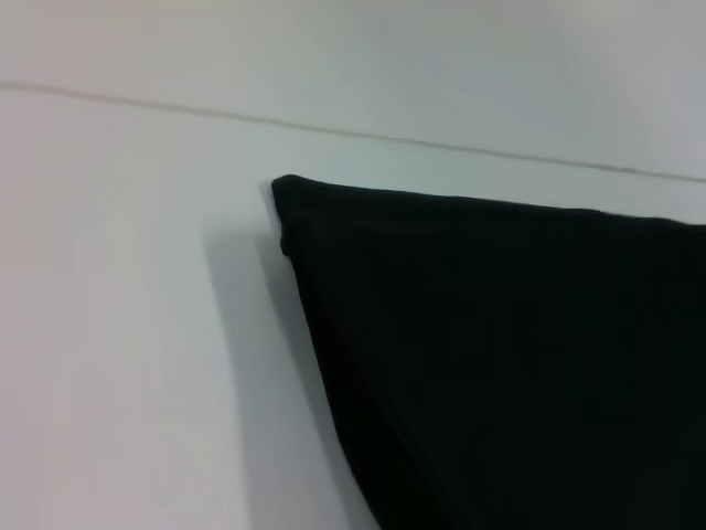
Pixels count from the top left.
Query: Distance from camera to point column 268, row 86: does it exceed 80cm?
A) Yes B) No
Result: B) No
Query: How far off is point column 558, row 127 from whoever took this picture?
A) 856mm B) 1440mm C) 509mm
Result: C) 509mm
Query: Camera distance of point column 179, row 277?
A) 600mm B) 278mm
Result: B) 278mm
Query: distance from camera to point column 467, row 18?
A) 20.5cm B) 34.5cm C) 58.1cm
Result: C) 58.1cm
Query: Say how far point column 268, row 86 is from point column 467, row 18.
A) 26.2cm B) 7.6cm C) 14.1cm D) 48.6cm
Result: A) 26.2cm
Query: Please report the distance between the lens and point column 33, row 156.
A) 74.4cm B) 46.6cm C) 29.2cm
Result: C) 29.2cm
